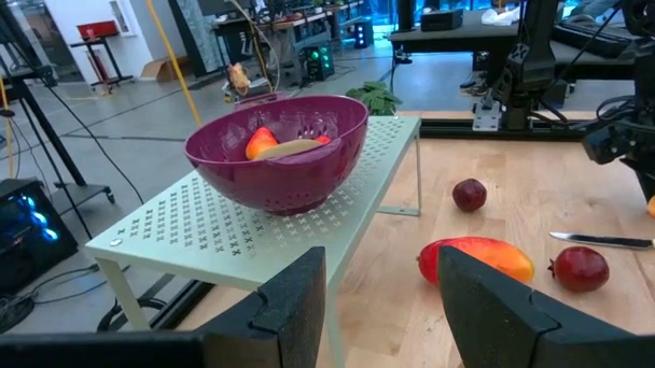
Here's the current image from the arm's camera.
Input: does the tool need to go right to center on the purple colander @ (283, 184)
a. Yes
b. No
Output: b. No
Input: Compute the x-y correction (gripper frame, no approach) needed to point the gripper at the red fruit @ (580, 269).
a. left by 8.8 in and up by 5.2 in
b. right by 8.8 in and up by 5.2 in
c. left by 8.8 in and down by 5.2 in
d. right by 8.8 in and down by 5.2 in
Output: d. right by 8.8 in and down by 5.2 in
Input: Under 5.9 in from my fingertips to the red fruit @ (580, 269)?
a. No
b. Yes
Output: a. No
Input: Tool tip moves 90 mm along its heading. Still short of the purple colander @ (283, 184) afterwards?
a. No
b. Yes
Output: b. Yes
